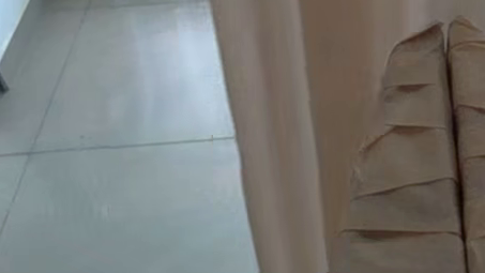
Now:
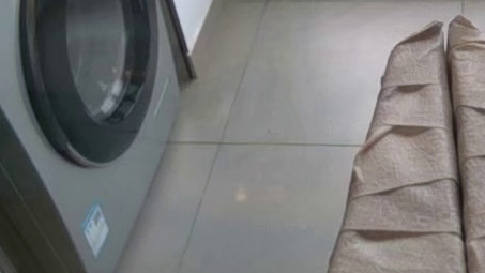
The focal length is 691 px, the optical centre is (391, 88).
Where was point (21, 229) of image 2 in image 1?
out of view
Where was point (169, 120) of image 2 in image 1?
out of view
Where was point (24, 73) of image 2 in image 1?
out of view
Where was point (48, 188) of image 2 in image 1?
out of view
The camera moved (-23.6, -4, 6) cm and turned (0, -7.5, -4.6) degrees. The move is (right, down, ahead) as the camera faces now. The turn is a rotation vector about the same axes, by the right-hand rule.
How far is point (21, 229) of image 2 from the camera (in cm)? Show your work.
Match in image 1: out of view, so can't triangulate
Depth by eye ≈ 118.3 cm
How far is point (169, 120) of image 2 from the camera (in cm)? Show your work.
Match in image 1: out of view, so can't triangulate
Depth by eye ≈ 165.8 cm
